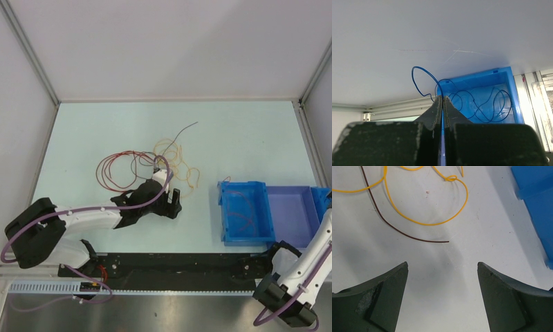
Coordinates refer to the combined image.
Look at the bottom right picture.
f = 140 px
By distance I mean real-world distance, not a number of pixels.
Going straight from point (506, 211) to point (404, 237) covers 16.4cm.
The image puts point (506, 211) at a depth of 21.7cm.
From the lens, point (466, 300) is about 19.9cm away.
